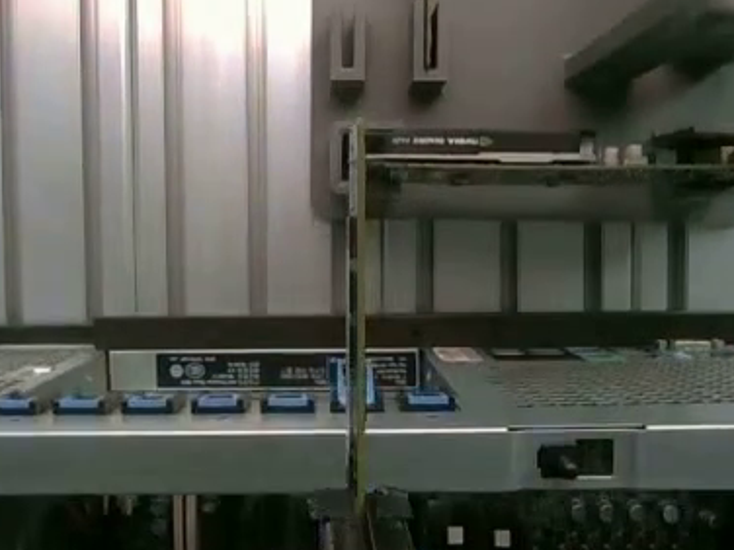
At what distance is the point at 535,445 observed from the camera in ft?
0.67

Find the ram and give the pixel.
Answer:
(356,307)

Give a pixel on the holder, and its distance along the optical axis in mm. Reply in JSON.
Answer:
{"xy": [428, 75], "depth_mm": 336}

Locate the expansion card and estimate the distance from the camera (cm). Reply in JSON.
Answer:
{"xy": [569, 153], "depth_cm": 28.8}

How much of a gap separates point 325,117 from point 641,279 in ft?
0.55

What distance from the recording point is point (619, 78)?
344 millimetres

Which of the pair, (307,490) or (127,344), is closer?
(307,490)

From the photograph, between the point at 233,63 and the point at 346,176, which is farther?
the point at 233,63

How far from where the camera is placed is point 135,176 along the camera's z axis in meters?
0.36

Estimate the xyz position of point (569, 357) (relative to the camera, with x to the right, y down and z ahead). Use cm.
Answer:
(8.3, 3.4, 32.5)

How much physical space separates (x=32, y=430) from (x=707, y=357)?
0.26 meters

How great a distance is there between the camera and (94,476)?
197mm

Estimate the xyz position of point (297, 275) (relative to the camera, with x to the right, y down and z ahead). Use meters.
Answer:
(-0.033, 0.000, 0.363)

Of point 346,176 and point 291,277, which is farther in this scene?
point 291,277

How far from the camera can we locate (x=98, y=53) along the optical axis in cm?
35.6

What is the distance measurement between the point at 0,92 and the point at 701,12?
0.30 metres

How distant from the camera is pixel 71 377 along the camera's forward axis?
0.30 m

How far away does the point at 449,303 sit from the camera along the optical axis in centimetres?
36.9

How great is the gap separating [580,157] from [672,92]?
4.14 inches

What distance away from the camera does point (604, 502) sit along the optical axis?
35.6cm
